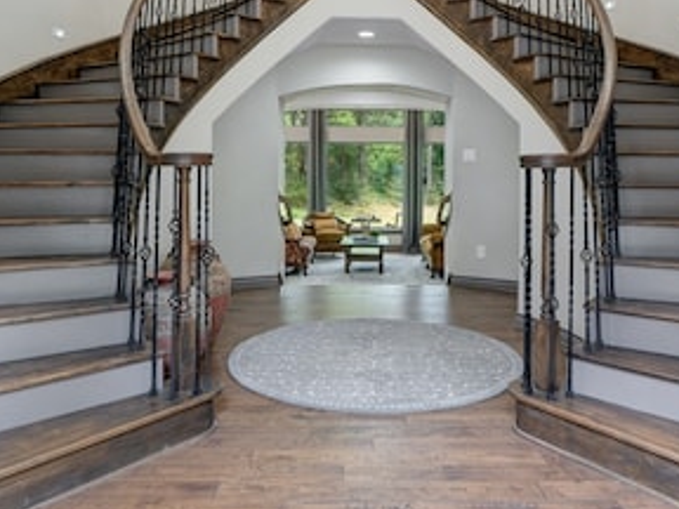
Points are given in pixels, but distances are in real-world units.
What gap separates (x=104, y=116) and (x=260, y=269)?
2.92 metres

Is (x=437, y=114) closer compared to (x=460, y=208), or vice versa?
(x=460, y=208)

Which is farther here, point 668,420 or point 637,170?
point 637,170

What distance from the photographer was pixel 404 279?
302 inches

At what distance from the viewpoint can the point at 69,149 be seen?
360cm

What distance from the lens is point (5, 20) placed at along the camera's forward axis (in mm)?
4248

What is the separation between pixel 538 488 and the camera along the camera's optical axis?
2.33 m

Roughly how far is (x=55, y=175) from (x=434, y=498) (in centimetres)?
260

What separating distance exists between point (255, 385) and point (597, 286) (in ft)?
5.76

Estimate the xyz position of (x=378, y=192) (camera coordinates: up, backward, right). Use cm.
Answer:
(122, -1210, 75)

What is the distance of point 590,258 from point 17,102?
358 centimetres

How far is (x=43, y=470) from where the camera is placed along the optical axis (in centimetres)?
226

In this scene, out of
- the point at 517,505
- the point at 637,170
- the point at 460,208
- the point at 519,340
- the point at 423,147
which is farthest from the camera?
the point at 423,147

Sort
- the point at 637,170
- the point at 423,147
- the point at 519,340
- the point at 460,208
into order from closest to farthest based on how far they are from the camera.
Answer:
the point at 637,170 < the point at 519,340 < the point at 460,208 < the point at 423,147

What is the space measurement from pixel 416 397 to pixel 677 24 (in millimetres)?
3372

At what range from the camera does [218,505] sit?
228cm

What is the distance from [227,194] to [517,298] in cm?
295

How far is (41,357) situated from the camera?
2686mm

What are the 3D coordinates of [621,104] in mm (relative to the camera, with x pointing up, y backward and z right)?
(948, -3924, 1774)

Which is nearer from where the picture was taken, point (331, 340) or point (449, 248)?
point (331, 340)

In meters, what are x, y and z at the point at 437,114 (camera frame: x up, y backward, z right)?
(2.55, -11.39, 1.77)

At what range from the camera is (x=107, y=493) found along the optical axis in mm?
2348

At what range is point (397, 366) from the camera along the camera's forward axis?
12.5 ft
